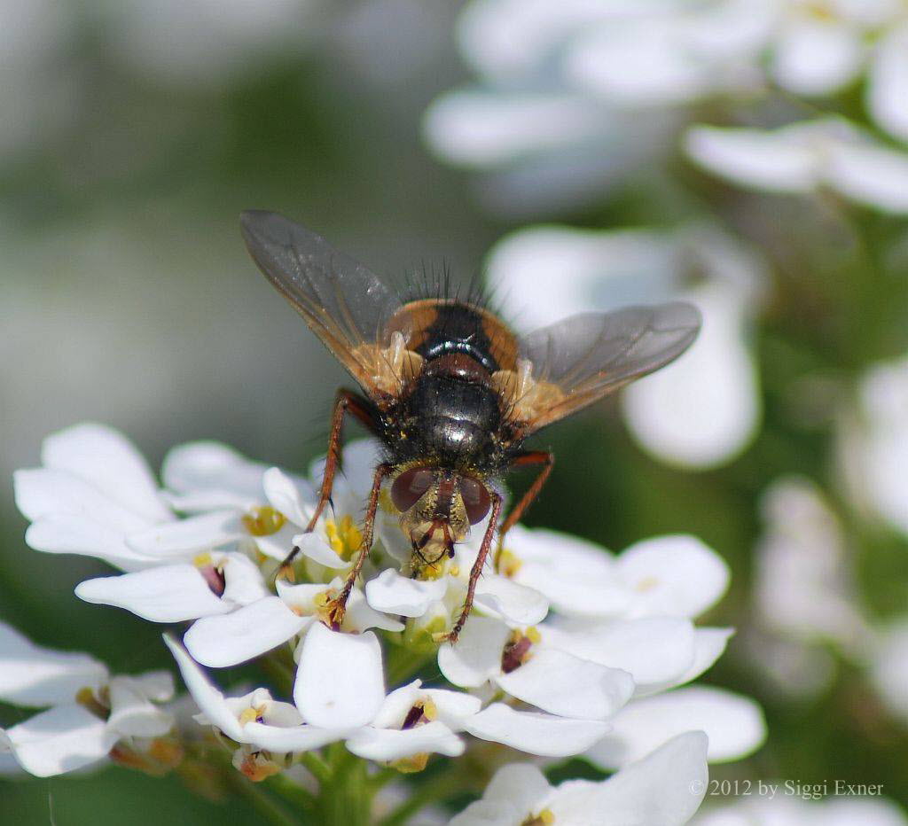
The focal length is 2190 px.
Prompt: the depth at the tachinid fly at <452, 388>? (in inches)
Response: 3.1 inches.

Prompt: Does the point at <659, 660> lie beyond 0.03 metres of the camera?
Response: Yes.

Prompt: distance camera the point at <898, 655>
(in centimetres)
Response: 10.7 centimetres.

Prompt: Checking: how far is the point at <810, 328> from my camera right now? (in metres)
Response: 0.112 metres.

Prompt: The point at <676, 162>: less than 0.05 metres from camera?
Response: No.

